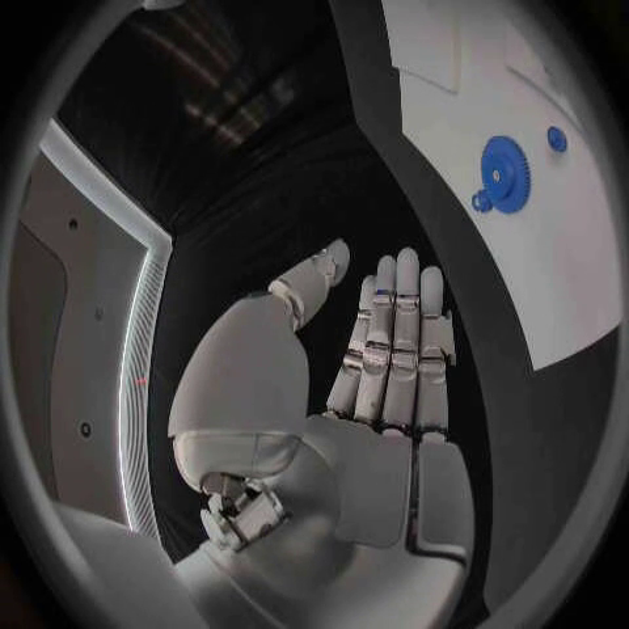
> Looking at this photo, what's the depth of the spot at (190, 206)?
A. 81.7 centimeters
B. 177.3 centimeters
C. 120.4 centimeters
D. 261.1 centimeters
C. 120.4 centimeters
> The spot at (461, 218): less than 10 centimeters from camera?
A. Yes
B. No
B. No
> Calculate the distance from the spot at (448, 235) to the spot at (401, 161).
A. 12.7 centimeters
B. 18.2 centimeters
B. 18.2 centimeters
> Please tell me the depth of the spot at (401, 161) as seen from the camera.
A. 68.2 centimeters
B. 31.1 centimeters
C. 149.3 centimeters
B. 31.1 centimeters
> quick q: the spot at (207, 231) farther from cam than the spot at (168, 340)?
A. No
B. Yes
B. Yes
> In this picture, how far from the camera is the spot at (464, 218)?
A. 6.3 centimeters
B. 18.7 centimeters
C. 10.9 centimeters
B. 18.7 centimeters
> Give me the range from the camera to the spot at (448, 235).
A. 96.7 centimeters
B. 48.4 centimeters
C. 24.2 centimeters
D. 193.2 centimeters
C. 24.2 centimeters
